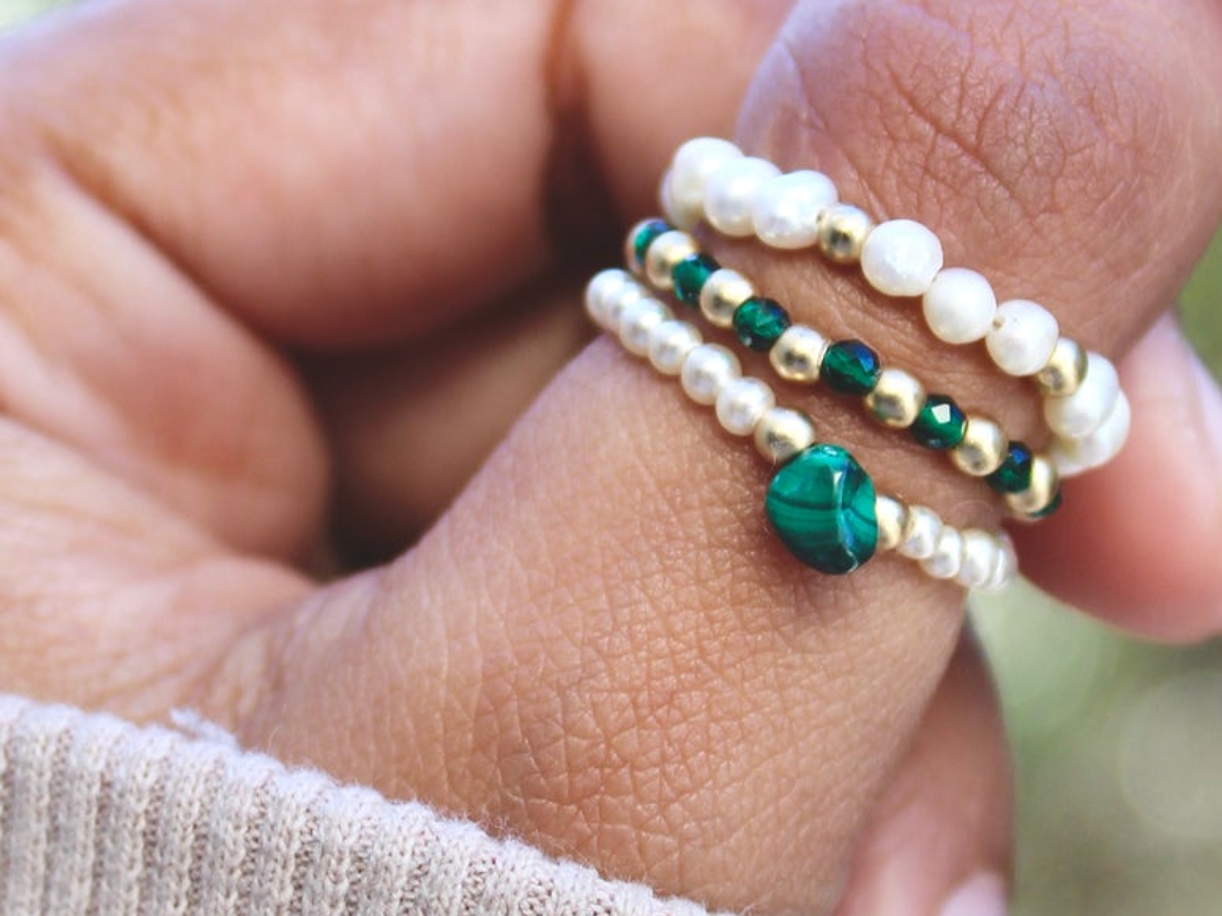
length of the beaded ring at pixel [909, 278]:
2.2 cm
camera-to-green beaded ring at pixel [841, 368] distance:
15.1 cm
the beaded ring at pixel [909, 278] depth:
15.1 cm
